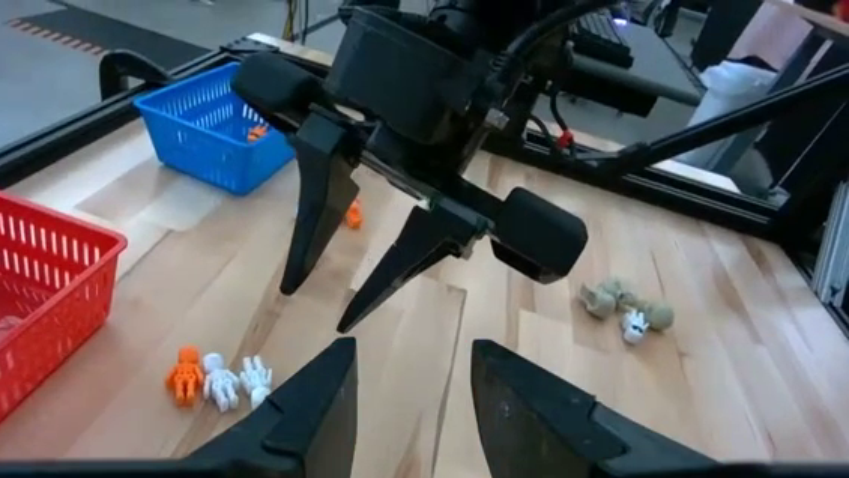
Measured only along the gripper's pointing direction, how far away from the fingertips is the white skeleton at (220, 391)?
13.0 centimetres or so.

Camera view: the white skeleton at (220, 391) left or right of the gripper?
The answer is left.

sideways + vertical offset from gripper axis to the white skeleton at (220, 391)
The gripper should go 9.4 centimetres left and 9.5 centimetres down.

